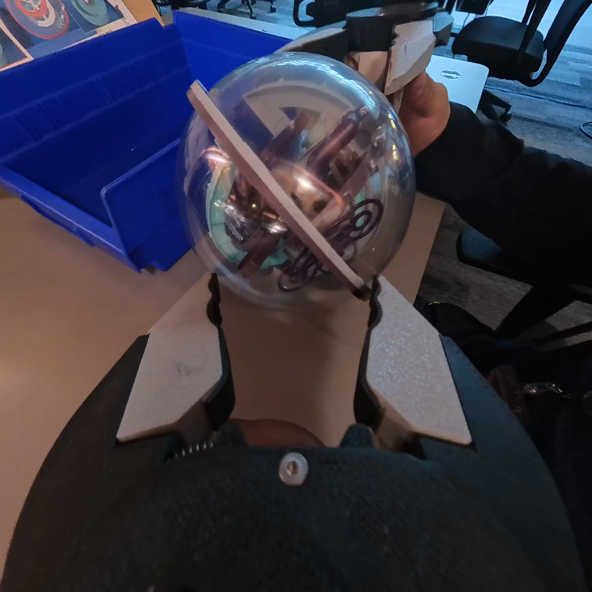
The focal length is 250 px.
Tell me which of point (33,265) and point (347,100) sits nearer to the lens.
point (347,100)

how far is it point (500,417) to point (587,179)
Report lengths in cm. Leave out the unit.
34.9

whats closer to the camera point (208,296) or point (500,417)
point (500,417)

